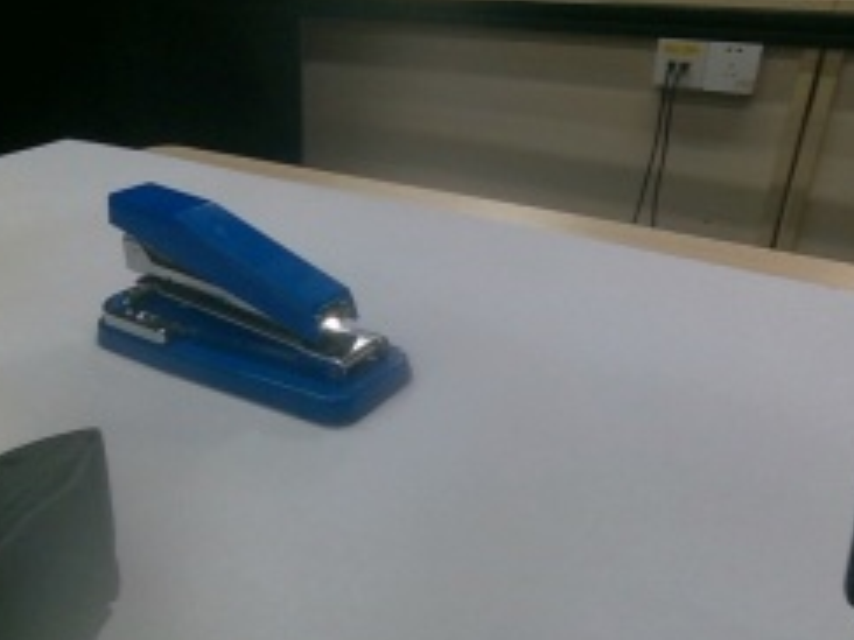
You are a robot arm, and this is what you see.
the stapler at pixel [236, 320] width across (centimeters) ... 5.9
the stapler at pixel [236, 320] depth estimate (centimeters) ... 28.7
